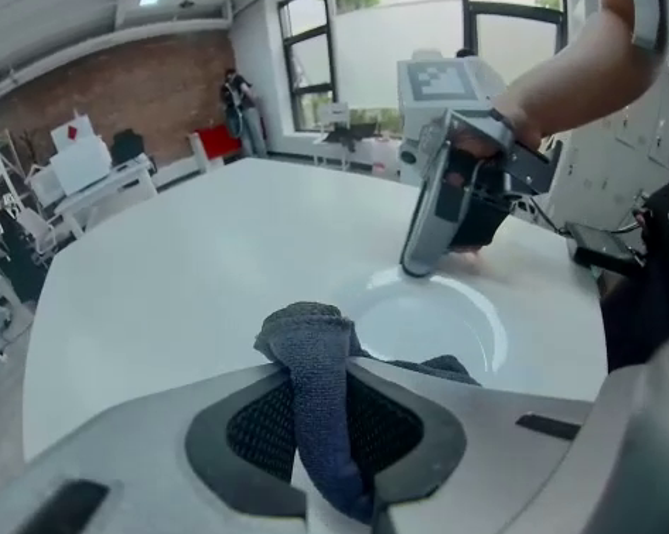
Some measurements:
Q1. Between pixel (197, 366) and pixel (239, 263), how much farther out is the latter (centimeters)? Roughly is fine.
A1. 9

Q2. Between pixel (475, 117) and pixel (193, 101), how much farther out is the latter (centimeters)? Roughly is fine.
A2. 233

Q3. Between pixel (467, 126) and pixel (149, 317), how much farther out is the latter (centimeters)? Roughly is fine.
A3. 4

Q4. how far is pixel (467, 126) from pixel (239, 263) in real life
Use centimeters. Roughly is fine.
A4. 25

Q5. Range to pixel (222, 144) (centimeters)? Roughly is fine.
A5. 306

